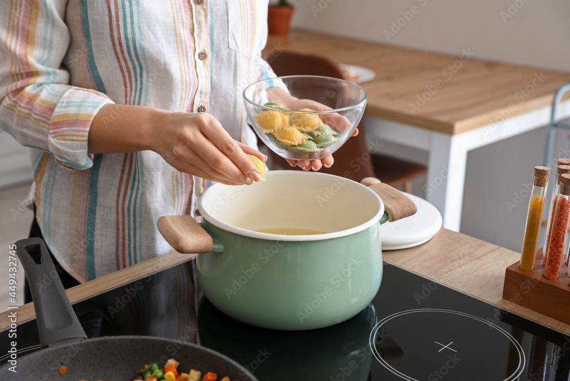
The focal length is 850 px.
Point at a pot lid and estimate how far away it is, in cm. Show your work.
Location: (411, 227)
Edges: (382, 245), (438, 211)
Size in the image = √((438 - 382)² + (245 - 211)²) = 66 px
True size ≈ 9.6 cm
Depth = focal length · true size / size in the image = 850 · 9.6 / 66 = 123.6 cm
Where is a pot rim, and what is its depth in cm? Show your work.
Location: (283, 236)
Edges: (201, 214), (382, 212)
Size in the image = √((382 - 201)² + (214 - 212)²) = 181 px
True size ≈ 21.0 cm
Depth = focal length · true size / size in the image = 850 · 21.0 / 181 = 98.6 cm
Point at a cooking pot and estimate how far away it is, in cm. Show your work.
Location: (294, 257)
Edges: (178, 251), (415, 212)
Size in the image = √((415 - 178)² + (251 - 212)²) = 240 px
True size ≈ 28.4 cm
Depth = focal length · true size / size in the image = 850 · 28.4 / 240 = 100.6 cm
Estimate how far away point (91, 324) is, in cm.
102.6
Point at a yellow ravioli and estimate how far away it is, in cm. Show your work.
Location: (290, 136)
Edges: (273, 133), (308, 138)
Size in the image = √((308 - 273)² + (138 - 133)²) = 35 px
True size ≈ 4.6 cm
Depth = focal length · true size / size in the image = 850 · 4.6 / 35 = 111.7 cm
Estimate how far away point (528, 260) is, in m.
1.078
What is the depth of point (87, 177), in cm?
131.6
